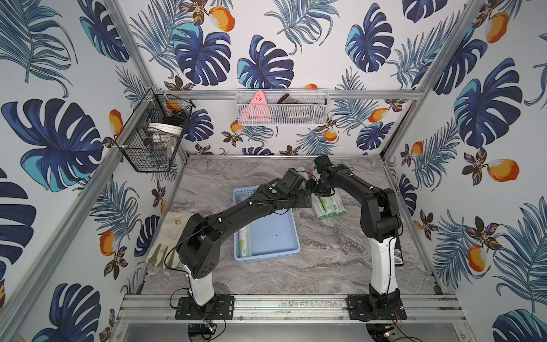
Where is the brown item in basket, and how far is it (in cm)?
(286, 99), 92.3 cm
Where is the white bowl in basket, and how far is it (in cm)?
(165, 130), 79.6 cm
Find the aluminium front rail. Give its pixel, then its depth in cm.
(249, 308), 77.1 cm
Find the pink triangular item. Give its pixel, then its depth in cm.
(256, 112), 88.7 cm
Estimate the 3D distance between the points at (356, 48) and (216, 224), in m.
0.837
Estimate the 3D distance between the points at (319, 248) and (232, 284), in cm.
38.0
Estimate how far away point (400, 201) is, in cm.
108.7
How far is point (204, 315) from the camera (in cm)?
66.6
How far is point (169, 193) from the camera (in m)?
1.128
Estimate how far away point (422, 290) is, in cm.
80.1
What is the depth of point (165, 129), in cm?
79.6
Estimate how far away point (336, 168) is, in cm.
76.9
